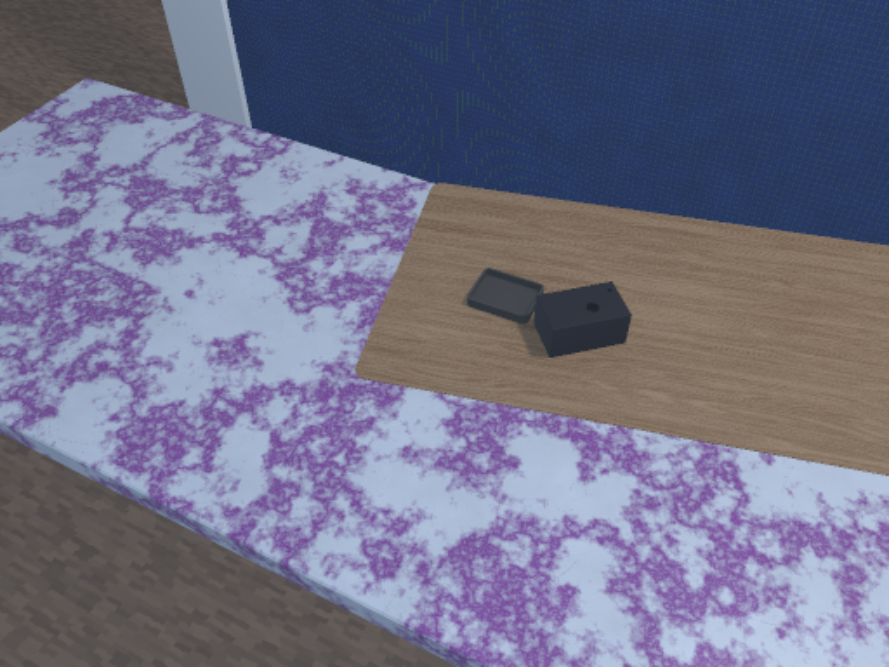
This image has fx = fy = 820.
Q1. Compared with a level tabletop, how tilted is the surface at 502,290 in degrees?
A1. 1°

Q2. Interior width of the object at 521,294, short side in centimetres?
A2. 5.1 cm

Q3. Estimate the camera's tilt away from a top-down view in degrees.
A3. 44°

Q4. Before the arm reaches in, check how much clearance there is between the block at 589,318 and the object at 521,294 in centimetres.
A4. 0.6 cm

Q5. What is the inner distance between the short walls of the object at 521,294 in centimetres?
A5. 6.6 cm

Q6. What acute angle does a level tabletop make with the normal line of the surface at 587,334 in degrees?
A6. 0°

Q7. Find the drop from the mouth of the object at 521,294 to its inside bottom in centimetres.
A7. 0.9 cm

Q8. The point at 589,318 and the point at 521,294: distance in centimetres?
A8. 10.5 cm

